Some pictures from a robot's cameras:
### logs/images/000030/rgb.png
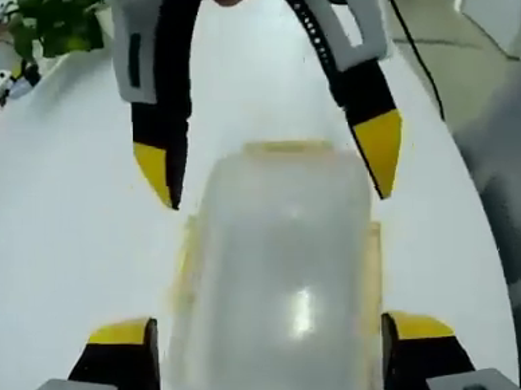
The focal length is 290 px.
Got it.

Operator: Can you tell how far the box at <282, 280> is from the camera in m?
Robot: 0.220 meters
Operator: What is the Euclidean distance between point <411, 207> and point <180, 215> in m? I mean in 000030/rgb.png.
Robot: 0.216 meters
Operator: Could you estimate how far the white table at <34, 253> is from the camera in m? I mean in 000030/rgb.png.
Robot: 0.271 meters
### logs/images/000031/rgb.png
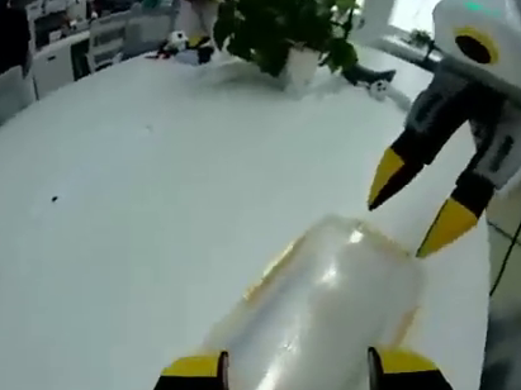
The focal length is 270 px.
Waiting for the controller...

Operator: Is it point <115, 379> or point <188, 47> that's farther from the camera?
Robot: point <188, 47>
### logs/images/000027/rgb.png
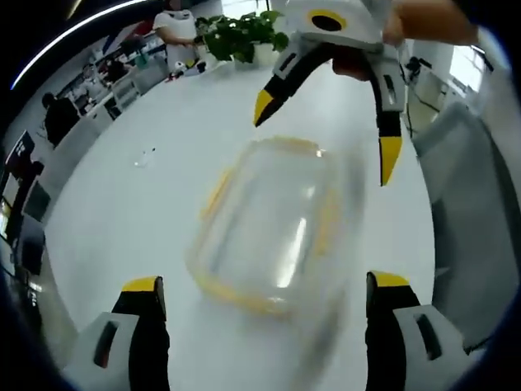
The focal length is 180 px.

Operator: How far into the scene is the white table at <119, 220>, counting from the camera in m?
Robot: 0.257 meters
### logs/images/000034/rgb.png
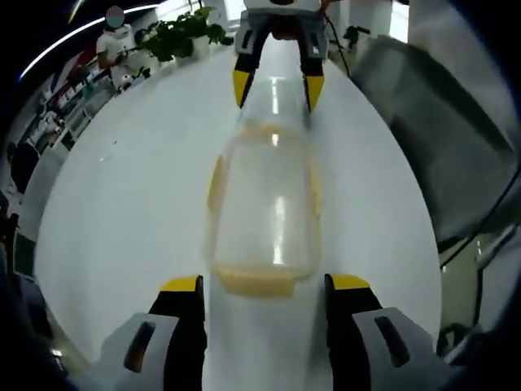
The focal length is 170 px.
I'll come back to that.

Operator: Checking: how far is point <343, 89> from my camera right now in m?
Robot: 0.303 meters
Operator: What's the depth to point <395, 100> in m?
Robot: 0.259 meters
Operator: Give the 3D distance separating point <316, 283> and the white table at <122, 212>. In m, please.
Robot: 0.273 meters
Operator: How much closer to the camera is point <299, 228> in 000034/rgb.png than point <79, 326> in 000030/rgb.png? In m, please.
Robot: 0.051 meters
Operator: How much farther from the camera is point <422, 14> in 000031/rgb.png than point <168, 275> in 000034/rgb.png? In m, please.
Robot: 3.212 meters
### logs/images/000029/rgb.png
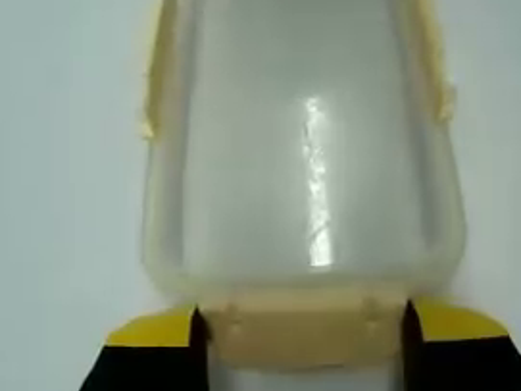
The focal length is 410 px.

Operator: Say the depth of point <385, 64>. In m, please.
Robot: 0.155 meters
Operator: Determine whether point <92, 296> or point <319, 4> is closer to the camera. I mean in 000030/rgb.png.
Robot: point <319, 4>
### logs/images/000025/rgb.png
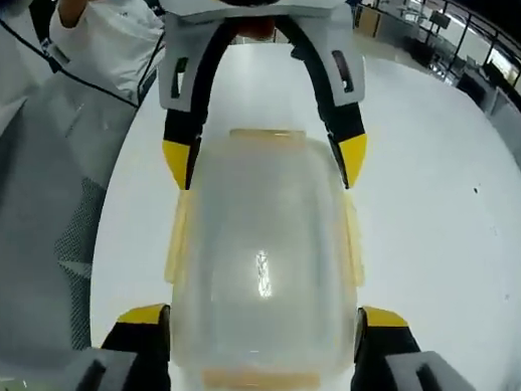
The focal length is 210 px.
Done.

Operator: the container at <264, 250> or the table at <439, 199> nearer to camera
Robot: the container
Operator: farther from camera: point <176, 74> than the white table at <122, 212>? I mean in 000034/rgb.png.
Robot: yes
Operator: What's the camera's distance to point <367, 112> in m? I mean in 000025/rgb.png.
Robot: 0.312 meters
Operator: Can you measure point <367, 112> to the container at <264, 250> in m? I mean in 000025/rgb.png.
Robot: 0.300 meters
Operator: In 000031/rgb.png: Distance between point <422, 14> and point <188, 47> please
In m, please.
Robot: 4.848 meters
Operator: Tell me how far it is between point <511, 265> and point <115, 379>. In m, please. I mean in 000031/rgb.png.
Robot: 2.178 meters
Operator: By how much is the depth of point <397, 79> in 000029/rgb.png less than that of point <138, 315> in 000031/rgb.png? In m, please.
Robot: 0.066 meters
